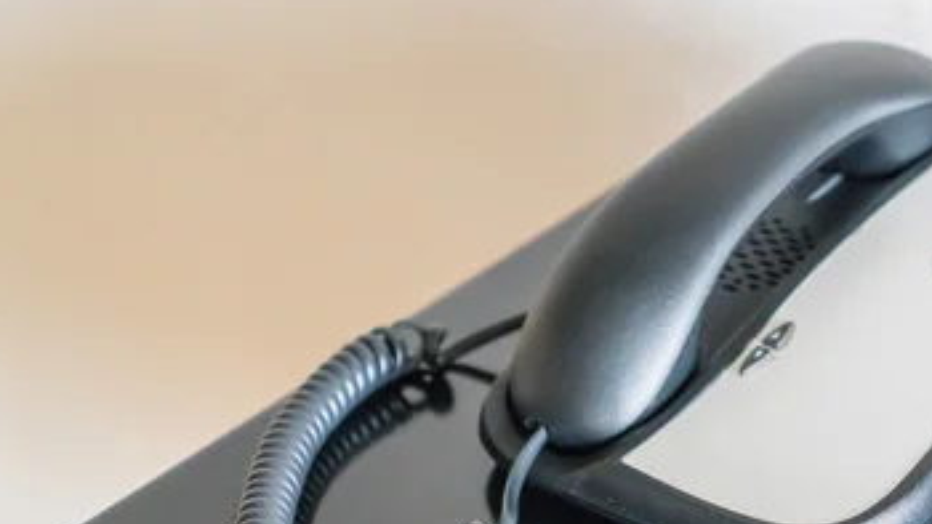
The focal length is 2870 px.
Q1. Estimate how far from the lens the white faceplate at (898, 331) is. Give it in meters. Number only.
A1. 0.926

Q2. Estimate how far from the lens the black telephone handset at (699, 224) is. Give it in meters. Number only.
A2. 0.904

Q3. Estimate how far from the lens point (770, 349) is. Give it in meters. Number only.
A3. 0.920

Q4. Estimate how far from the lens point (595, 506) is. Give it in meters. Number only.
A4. 0.882

